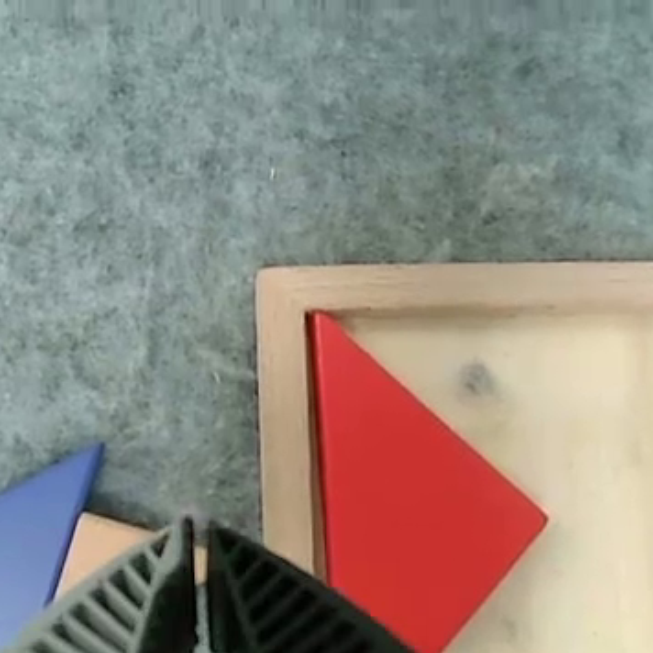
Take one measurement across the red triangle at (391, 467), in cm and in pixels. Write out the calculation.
Actual span: about 3.2 cm
Opposite edges: (324, 541), (437, 418)
Apparent span = sqrt((437 - 324)^2 + (541 - 418)^2) = 167 px
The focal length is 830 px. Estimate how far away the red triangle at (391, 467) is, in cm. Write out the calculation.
Distance from the camera = focal length * actual span / apparent span = 830 * 3.2 / 167 = 15.9 cm
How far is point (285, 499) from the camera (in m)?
0.160
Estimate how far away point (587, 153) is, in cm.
17.0
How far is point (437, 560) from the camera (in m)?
0.160
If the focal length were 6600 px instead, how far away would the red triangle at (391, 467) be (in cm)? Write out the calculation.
Distance from the camera = focal length * actual span / apparent span = 6600 * 3.2 / 167 = 126.5 cm
